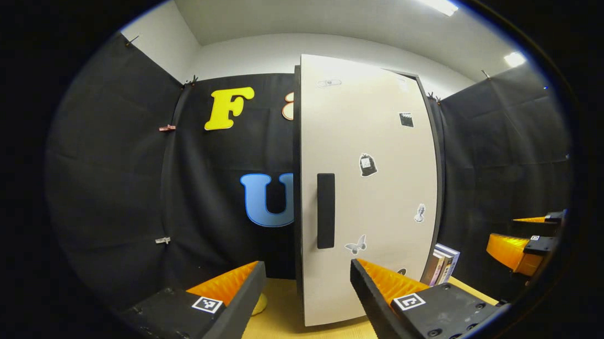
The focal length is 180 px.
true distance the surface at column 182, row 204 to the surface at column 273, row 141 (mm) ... 654
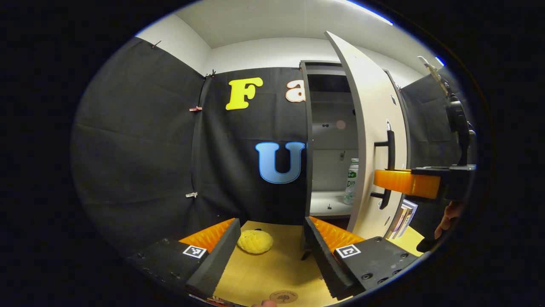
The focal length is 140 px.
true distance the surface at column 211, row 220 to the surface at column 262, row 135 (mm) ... 893
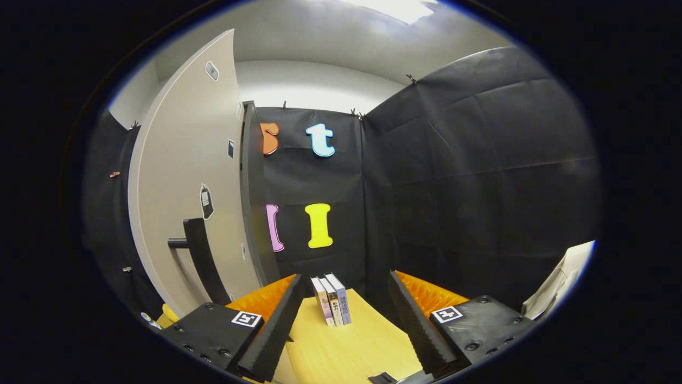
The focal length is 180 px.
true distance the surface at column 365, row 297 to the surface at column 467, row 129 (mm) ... 1328
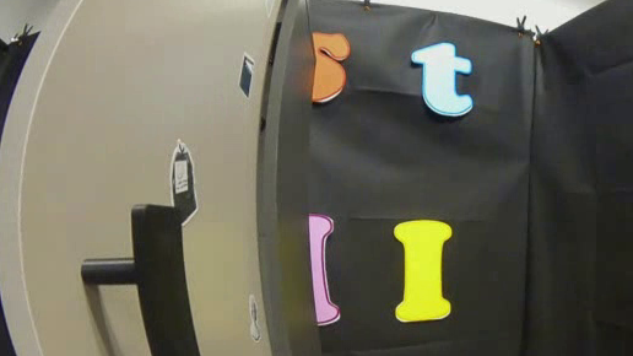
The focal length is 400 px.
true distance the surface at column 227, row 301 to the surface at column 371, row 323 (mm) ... 738
